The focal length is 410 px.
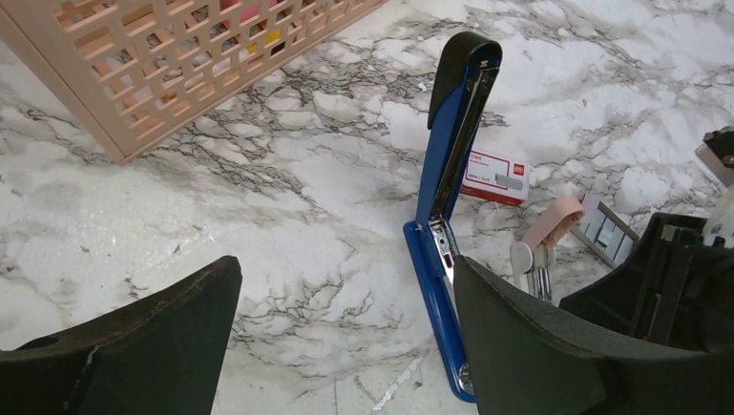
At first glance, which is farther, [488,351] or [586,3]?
[586,3]

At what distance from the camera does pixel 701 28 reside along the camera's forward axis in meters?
0.510

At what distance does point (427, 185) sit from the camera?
29.9 centimetres

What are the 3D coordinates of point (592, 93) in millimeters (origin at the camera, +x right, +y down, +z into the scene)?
(236, -120, 433)

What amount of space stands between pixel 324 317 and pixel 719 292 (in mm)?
246

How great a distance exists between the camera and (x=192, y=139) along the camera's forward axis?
0.984 feet

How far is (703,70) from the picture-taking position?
498 mm

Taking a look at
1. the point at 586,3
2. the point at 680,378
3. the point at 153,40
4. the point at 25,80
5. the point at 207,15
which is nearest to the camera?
the point at 680,378

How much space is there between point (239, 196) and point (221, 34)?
11.3 centimetres

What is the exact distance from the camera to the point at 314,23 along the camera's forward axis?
30.9 cm

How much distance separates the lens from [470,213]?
36.1 centimetres

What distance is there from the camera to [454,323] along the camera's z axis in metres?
0.326

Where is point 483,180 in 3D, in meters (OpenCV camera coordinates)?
(0.099, -0.023, 0.352)

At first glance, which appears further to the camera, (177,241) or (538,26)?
(538,26)

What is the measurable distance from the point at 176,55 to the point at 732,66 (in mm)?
641

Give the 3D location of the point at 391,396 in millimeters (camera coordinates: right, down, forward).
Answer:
(19, 144, 312)

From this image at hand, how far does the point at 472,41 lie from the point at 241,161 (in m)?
0.182

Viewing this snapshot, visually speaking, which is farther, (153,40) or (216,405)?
(216,405)

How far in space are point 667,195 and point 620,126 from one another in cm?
9.1

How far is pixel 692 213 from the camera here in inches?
17.66

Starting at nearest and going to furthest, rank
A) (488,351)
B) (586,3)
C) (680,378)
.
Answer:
(680,378) < (488,351) < (586,3)

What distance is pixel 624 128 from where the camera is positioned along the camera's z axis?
0.439 m

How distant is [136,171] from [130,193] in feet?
0.053
